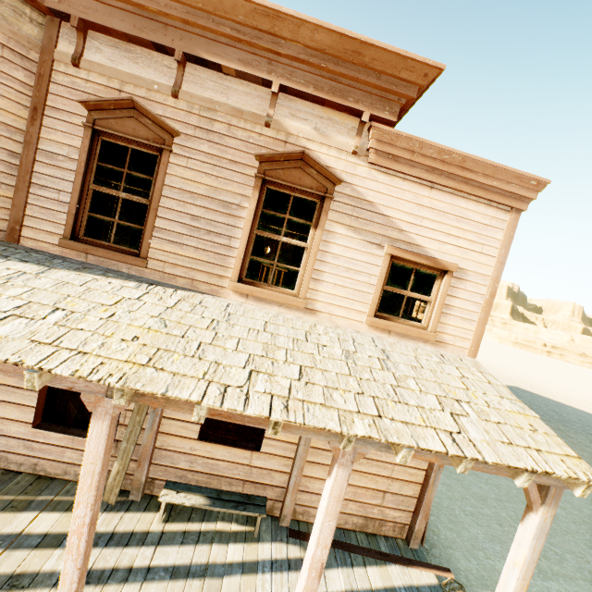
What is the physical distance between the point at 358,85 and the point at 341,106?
35cm

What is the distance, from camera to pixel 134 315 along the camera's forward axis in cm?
352

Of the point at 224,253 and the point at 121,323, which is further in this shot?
the point at 224,253

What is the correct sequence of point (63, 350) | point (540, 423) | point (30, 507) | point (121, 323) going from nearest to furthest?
point (63, 350)
point (121, 323)
point (540, 423)
point (30, 507)

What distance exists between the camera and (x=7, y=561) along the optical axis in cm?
353

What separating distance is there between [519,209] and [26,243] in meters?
7.82

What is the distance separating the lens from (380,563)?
15.7 ft

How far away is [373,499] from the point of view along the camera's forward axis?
5.30 meters

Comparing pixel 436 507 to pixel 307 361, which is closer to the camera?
pixel 307 361

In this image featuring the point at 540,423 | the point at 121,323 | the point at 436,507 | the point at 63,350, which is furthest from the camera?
the point at 436,507

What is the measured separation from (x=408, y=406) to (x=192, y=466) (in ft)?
12.4

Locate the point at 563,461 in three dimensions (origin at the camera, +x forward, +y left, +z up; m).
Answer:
(3.13, -2.84, -1.75)

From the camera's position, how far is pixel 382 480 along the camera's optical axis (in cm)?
527

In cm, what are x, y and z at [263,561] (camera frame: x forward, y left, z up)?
(432, 48, -389)

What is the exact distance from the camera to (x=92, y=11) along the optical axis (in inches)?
158

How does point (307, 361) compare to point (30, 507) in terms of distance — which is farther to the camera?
point (30, 507)

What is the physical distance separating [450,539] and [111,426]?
7265 mm

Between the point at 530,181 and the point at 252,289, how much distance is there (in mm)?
4806

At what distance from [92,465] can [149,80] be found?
16.4ft

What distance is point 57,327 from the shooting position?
293 centimetres

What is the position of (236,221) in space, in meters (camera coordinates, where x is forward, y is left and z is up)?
(4.64, 0.94, 1.17)

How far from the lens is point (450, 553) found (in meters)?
5.92

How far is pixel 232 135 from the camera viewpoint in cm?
451
